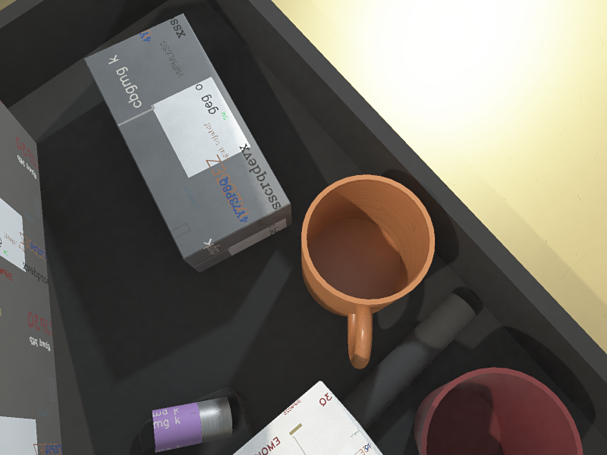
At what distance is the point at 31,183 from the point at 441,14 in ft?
1.197

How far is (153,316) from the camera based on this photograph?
0.388 meters

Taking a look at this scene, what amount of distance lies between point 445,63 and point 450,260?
7.01 inches

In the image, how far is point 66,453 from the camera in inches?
14.32

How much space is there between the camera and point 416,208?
1.027 feet

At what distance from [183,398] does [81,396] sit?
74 mm

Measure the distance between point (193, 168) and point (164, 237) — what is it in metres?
0.074

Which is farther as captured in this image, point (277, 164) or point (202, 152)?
point (277, 164)

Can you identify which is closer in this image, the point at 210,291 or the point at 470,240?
the point at 470,240

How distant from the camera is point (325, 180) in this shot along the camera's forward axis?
0.415m

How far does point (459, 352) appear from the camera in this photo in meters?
0.382

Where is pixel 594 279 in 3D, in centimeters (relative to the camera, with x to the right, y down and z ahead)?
(22.7, 4.0, 39.9)

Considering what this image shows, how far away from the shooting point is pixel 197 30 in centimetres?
44.8

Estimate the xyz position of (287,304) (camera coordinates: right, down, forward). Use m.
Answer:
(-0.012, 0.059, 0.390)

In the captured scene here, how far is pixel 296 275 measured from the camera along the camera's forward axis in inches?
15.58

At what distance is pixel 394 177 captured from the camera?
368 millimetres

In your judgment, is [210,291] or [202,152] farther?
[210,291]
